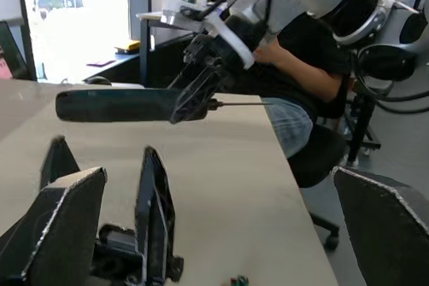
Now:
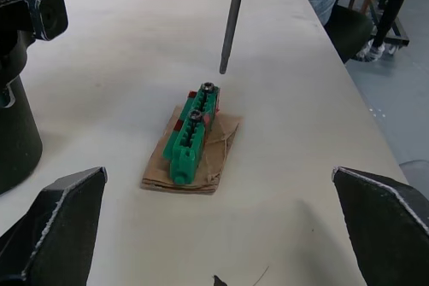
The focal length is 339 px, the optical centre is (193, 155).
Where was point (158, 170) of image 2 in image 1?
out of view
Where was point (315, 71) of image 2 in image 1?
[302, 246]
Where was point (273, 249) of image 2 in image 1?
out of view
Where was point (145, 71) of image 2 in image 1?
[196, 253]
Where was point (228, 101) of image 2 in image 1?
[251, 277]
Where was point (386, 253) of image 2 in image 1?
on the gripper
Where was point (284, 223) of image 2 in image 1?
out of view
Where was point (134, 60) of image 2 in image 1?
[187, 244]
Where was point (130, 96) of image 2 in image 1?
[191, 277]
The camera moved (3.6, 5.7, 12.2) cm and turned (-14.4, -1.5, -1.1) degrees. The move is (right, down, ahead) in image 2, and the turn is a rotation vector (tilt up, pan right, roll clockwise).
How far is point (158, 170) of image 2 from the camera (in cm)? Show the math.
In image 1: out of view, so can't triangulate
Estimated depth ≈ 12.7 cm
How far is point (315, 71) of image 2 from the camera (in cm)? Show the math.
In image 1: (302, 246)
Lens distortion: small
Without the rotation = (302, 246) rotated by (14.4, 1.5, 1.1) degrees = (307, 161)
Parallax in y = 161 - 71 = 90 px
Pixels from centre = 161 - 155 = 6 px
Depth = (focal length × move down - pixels from centre × move ahead) / parallax = (339 × 5.7 - 6 × 12.2) / 90 = (1932.3 - 73.2) / 90 = 1859.1 / 90 = 20.7 cm
